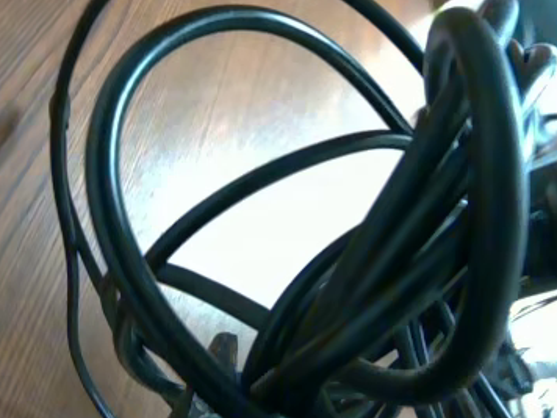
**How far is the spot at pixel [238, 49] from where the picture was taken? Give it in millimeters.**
The camera is 359 millimeters from the spot at pixel [238, 49].

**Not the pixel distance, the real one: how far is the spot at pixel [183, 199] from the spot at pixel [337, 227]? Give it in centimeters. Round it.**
Around 13 centimeters, point to point.

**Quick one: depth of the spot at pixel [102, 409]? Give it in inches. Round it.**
About 8 inches from the camera.

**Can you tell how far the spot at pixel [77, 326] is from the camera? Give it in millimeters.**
203 millimeters or so.

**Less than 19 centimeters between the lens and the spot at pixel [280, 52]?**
no

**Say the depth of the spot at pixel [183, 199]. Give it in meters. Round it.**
It's roughly 0.27 meters from the lens.

